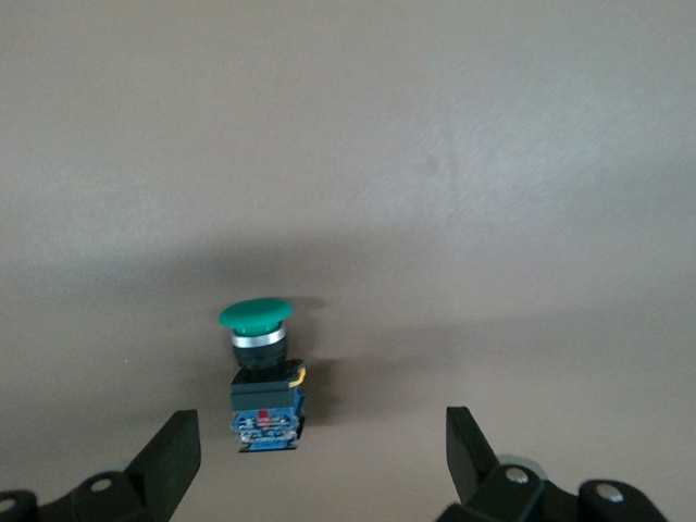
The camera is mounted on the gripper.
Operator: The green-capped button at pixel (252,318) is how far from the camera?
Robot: around 0.215 m
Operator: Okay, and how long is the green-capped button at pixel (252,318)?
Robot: around 0.037 m
